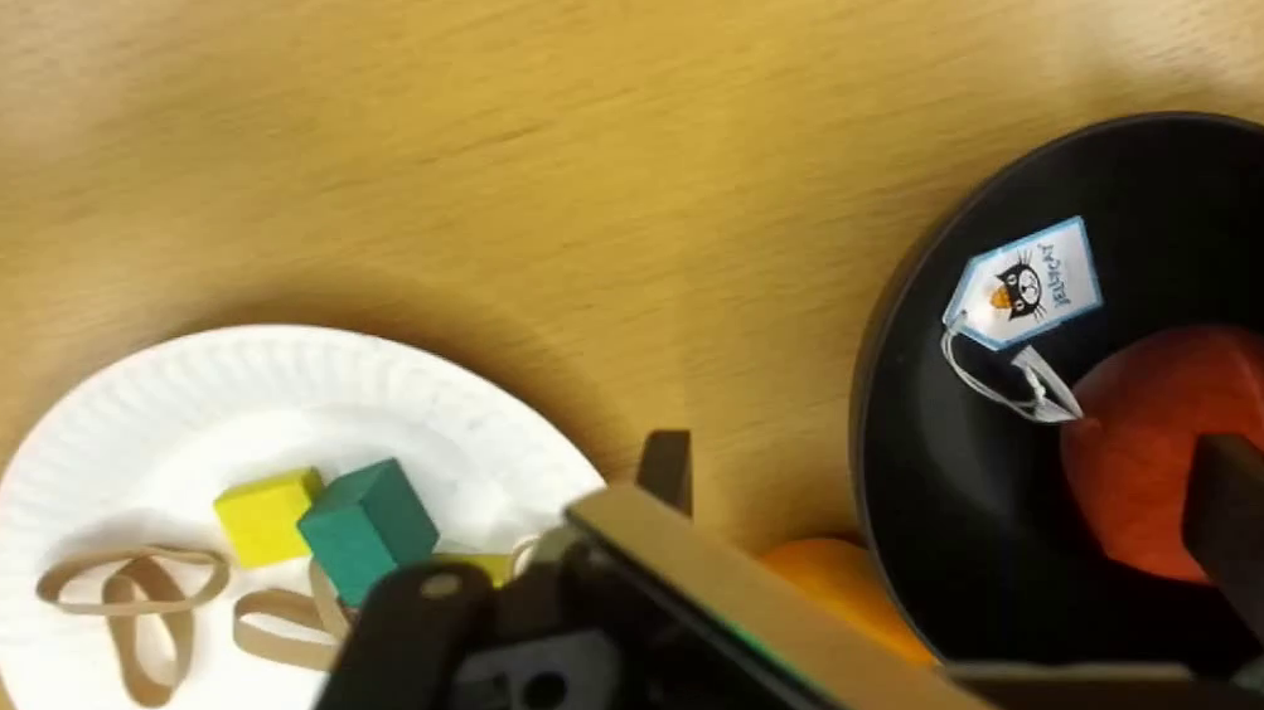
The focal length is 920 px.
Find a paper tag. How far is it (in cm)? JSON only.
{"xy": [1031, 286], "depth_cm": 30.6}
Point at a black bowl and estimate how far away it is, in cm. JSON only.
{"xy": [1199, 191], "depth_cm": 28.5}
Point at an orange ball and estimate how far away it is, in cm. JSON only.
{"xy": [1204, 380], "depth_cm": 26.9}
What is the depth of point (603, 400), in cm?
32.4
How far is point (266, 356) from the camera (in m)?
0.30
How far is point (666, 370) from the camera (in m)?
0.32
